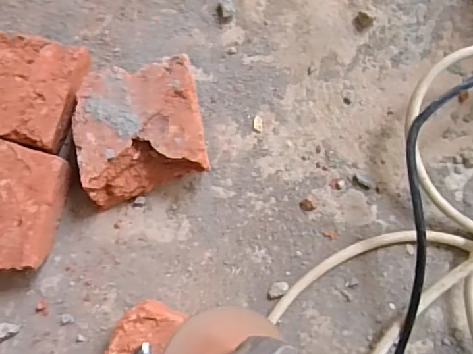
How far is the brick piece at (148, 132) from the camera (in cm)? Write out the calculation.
Endpoints: (111, 67), (135, 198)
Actual span ~ 11.6 cm
Apparent span = sqrt((135 - 111)**2 + (198 - 67)**2) = 133 px
Focal length ~ 520 px
Depth = focal length * actual span / apparent span = 520 * 11.6 / 133 = 45.4 cm
